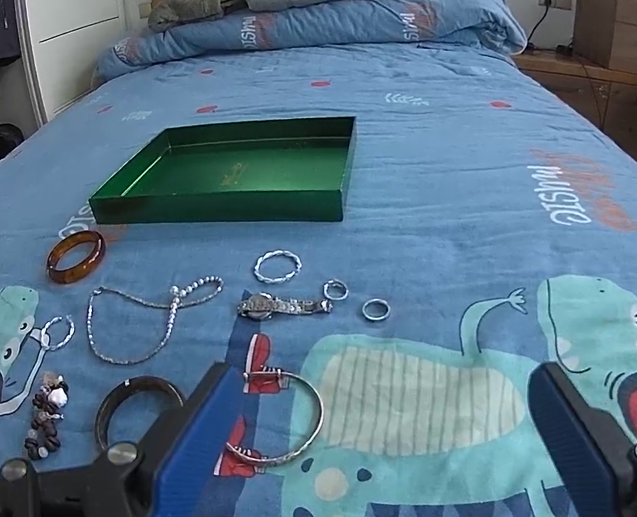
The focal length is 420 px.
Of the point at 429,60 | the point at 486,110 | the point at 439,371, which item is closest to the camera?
the point at 439,371

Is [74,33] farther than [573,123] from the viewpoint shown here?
Yes

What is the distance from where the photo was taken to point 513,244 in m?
0.356

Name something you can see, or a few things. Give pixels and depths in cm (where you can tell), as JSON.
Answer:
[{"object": "small watch", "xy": [282, 305], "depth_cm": 32.6}, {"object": "dark bangle", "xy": [138, 403]}, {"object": "thin silver bangle", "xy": [289, 417]}]

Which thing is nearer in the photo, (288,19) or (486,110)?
(486,110)

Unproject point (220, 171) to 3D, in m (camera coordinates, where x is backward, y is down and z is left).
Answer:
(-0.533, -0.112, 0.130)

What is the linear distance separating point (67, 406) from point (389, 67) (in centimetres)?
99.0

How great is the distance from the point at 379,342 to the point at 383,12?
4.265ft

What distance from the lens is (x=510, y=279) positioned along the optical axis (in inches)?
12.60

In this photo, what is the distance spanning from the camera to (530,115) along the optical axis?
2.174 ft

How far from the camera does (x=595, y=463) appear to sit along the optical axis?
0.208ft

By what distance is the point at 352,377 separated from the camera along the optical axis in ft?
0.893

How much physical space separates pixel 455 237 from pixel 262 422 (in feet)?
0.782

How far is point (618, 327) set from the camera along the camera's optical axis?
10.22 inches

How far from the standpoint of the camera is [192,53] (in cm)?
135.9

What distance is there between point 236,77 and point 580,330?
991 mm

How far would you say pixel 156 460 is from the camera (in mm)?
73

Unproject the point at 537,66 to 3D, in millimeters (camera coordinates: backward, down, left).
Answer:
(-1351, -754, -822)
